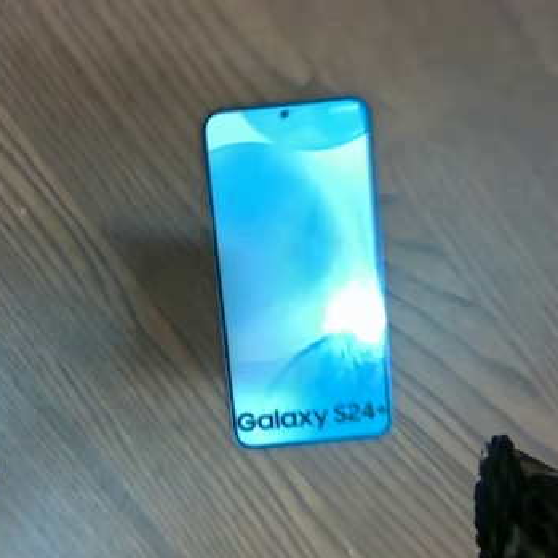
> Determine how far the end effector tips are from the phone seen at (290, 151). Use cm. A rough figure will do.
17
